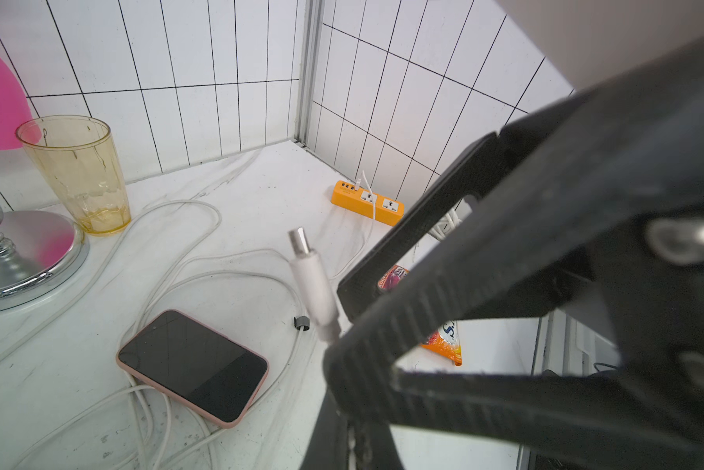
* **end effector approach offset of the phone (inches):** 5.3
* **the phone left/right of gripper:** left
